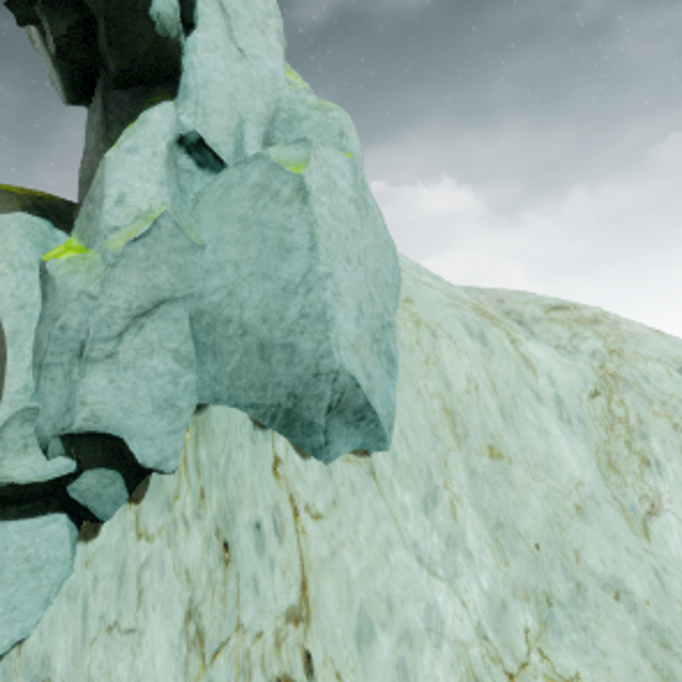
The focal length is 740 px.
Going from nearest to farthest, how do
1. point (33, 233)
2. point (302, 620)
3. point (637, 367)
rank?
point (302, 620)
point (33, 233)
point (637, 367)

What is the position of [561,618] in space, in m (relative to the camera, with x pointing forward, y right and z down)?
(13.63, 3.89, 4.90)

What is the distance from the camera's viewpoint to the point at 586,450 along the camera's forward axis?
1564cm

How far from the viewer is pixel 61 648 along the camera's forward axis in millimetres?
14496

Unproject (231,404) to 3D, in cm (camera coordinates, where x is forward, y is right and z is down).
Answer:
(1484, -223, 123)

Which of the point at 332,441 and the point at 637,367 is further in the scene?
the point at 637,367

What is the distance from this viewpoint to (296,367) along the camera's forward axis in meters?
14.2

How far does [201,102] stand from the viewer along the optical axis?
15.1 metres

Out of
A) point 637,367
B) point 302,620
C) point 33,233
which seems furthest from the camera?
point 637,367

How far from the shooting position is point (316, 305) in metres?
14.0

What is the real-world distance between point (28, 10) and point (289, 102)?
5.86 m

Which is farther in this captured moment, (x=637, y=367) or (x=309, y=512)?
(x=637, y=367)

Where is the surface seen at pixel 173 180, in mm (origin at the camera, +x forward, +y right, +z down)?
(14775, -3442, -3303)

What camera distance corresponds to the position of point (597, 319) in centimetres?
1826

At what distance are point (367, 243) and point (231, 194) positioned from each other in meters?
3.01

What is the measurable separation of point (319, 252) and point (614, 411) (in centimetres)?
736

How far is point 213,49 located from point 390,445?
923cm

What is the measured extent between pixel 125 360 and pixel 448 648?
7855mm

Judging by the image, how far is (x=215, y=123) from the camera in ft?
50.2

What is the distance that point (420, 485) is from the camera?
48.4ft

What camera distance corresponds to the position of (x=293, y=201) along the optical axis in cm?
1422

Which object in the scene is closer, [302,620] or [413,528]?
[302,620]

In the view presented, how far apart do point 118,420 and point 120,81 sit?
6.88 metres
